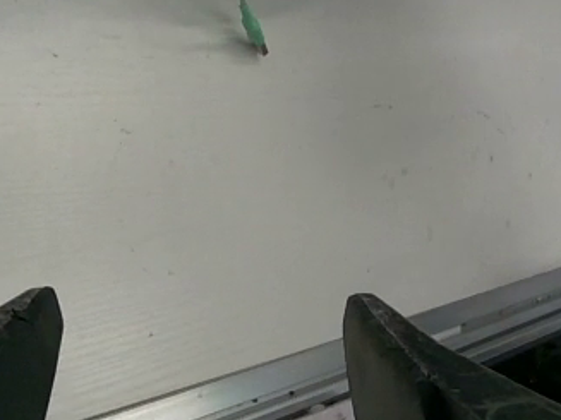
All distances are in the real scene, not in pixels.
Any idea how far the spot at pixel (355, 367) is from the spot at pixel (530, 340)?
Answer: 487 millimeters
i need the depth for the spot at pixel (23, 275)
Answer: 344 millimeters
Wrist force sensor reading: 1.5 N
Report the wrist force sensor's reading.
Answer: 1.5 N
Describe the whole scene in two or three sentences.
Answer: Two dark, worn gripper fingers are spread apart over a pale, scuffed surface. A small green object with a dark tip, like the end of a cable, pokes in at the top. A metal rail crosses the bottom right, with a dark area beyond it.
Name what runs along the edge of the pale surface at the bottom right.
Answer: A grey metal rail or frame.
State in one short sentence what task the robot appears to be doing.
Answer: The open gripper may be about to reach for something on the pale surface, but the task isn't clear.
